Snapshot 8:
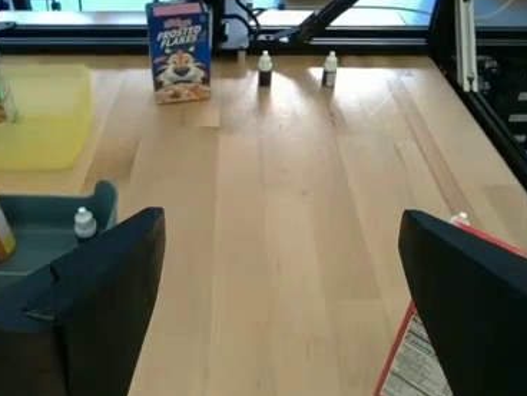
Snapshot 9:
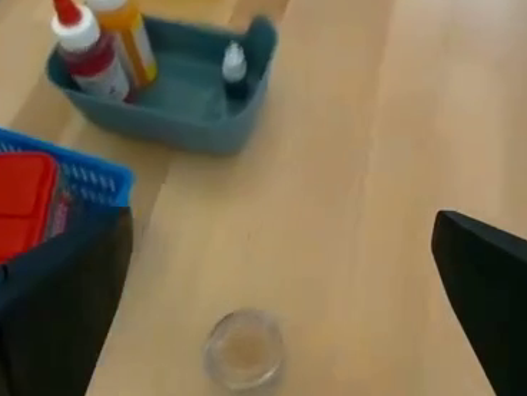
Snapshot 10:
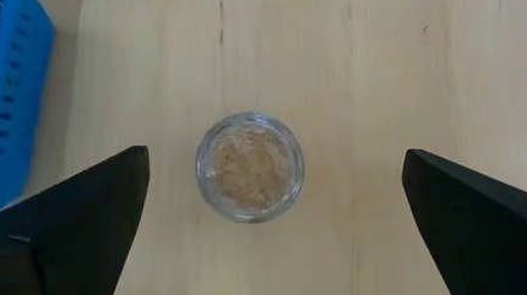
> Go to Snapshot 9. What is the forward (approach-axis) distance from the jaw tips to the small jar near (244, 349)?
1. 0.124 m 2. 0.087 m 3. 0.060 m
1
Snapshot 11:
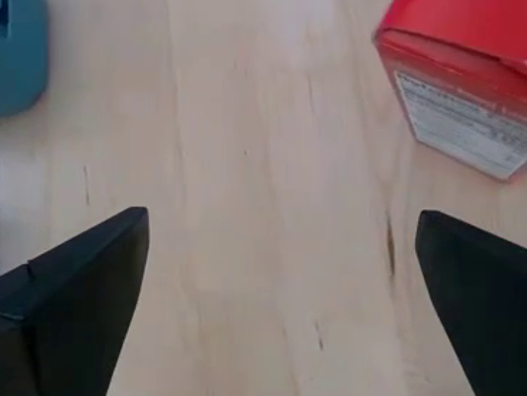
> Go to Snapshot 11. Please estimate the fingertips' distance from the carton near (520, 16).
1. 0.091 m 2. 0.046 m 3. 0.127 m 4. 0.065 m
4
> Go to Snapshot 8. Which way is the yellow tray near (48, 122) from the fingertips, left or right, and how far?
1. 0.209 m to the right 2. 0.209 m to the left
2
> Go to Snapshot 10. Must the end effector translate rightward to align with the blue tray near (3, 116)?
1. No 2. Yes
1
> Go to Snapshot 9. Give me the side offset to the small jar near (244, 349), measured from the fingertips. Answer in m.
0.007 m to the left
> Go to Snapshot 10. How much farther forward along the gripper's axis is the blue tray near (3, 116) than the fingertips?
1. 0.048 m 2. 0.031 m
1
